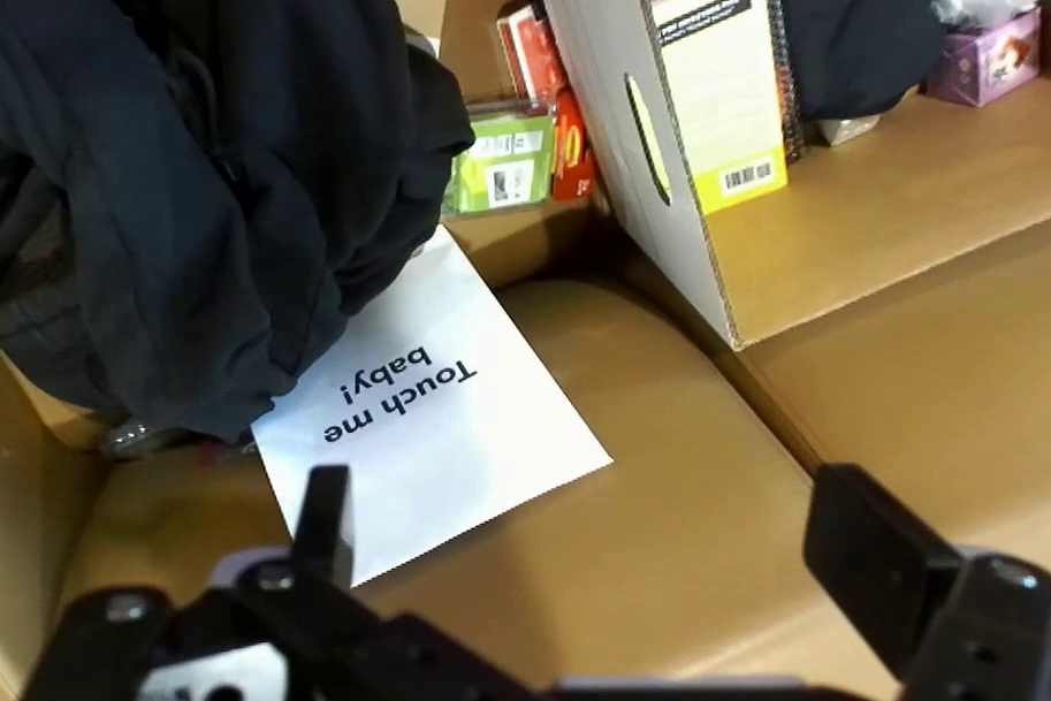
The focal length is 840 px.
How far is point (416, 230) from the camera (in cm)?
61.6
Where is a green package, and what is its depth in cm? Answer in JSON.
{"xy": [507, 167], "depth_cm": 73.3}
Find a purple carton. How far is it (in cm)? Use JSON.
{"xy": [988, 60], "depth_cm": 69.8}
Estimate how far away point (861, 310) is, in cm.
63.0
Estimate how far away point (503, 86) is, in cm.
73.2
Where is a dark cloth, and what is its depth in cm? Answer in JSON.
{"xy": [860, 56], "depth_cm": 70.3}
